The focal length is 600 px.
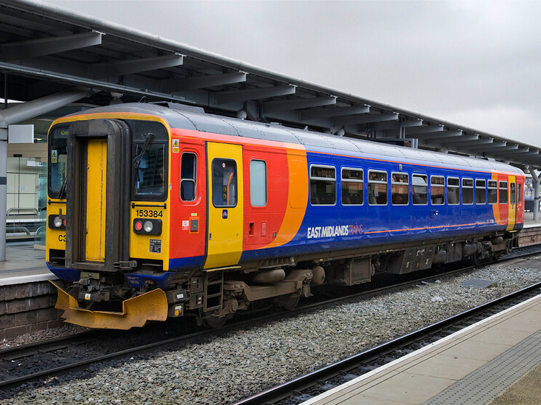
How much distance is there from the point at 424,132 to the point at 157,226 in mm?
18773

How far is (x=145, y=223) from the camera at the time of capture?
8259 millimetres

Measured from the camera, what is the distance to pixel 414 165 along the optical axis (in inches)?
568

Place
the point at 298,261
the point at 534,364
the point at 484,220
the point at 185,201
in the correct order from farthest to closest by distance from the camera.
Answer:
1. the point at 484,220
2. the point at 298,261
3. the point at 185,201
4. the point at 534,364

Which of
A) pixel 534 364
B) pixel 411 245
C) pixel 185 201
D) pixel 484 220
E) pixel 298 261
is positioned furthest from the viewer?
pixel 484 220

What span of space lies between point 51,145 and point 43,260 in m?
3.92

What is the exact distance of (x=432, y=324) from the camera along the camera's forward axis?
33.4 feet

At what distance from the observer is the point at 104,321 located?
845cm

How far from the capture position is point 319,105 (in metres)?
17.6

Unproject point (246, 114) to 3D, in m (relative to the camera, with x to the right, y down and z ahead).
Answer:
(-0.67, -2.48, 16.97)

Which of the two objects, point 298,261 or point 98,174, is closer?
point 98,174

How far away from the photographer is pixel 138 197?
836cm

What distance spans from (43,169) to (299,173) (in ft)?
27.0

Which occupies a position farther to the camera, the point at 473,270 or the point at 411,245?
the point at 473,270

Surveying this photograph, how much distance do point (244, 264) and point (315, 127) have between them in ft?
41.4

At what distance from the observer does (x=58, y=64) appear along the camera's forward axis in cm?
1292

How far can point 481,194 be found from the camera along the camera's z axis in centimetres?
1798

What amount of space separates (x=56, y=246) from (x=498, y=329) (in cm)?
678

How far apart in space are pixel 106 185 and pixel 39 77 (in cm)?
374

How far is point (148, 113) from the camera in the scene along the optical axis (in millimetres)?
8446

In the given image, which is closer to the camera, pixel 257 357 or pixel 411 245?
pixel 257 357

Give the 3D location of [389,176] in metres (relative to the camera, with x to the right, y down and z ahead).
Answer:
(2.67, -0.59, 13.44)

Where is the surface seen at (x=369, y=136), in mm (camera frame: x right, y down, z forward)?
(3873, -2587, 23498)
